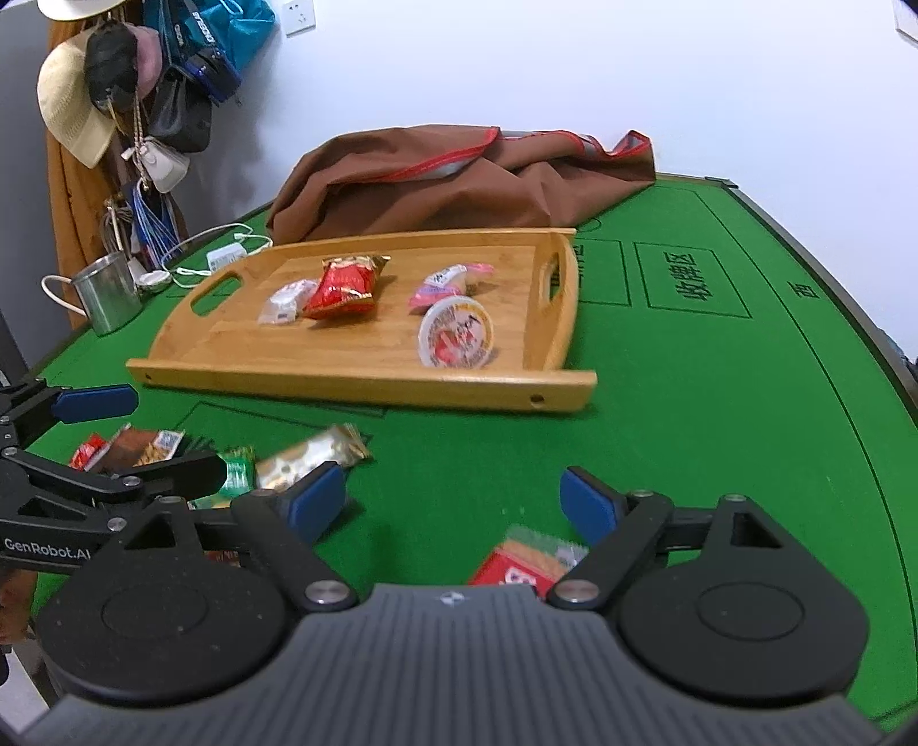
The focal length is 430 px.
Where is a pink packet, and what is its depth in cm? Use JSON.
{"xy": [454, 280], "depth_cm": 32.5}
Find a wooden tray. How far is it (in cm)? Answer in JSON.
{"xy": [365, 353], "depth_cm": 30.2}
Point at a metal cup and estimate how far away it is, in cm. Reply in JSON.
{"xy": [107, 288], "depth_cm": 42.3}
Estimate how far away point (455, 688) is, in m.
0.039
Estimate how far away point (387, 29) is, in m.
0.706
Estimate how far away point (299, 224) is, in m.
0.477
